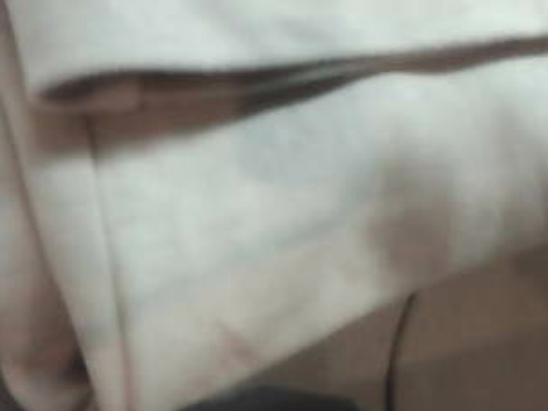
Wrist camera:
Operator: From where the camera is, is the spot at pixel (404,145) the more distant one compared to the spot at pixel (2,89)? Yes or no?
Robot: yes
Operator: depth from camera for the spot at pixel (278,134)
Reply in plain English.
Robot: Depth: 0.144 meters.
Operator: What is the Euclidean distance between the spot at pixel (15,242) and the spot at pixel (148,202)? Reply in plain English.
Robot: The distance is about 0.022 meters.
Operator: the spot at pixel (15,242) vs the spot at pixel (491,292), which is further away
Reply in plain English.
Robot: The spot at pixel (491,292).
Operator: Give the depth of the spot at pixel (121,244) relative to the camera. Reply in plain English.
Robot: I'd estimate 0.128 meters.
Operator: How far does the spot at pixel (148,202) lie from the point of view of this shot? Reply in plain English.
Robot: About 0.131 meters from the camera.
